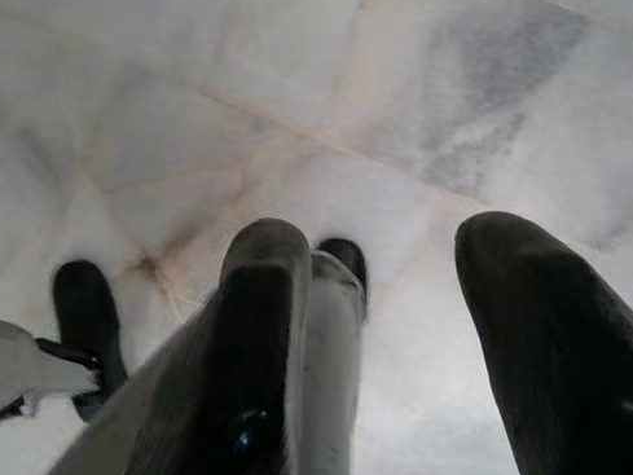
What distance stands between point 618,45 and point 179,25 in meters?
0.510

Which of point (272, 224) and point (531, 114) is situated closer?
point (272, 224)

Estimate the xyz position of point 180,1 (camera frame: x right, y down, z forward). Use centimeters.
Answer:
(-16.4, -28.4, 61.2)

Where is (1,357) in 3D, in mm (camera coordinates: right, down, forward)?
(-254, 97, 419)

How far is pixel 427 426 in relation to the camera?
2.032ft

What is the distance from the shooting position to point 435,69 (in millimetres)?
595

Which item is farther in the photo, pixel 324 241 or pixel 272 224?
pixel 324 241

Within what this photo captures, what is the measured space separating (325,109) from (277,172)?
93 mm

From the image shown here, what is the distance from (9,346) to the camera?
43.0cm

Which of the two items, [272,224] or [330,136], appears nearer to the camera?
[272,224]

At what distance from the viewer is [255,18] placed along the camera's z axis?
604 mm

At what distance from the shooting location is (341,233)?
0.611 m

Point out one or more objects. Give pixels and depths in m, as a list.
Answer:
- floor [440,102]: 0.597 m

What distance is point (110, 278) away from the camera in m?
0.632

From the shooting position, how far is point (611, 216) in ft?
1.954

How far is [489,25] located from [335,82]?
7.40 inches

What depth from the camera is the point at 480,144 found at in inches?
23.50

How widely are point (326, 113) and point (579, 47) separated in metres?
0.297
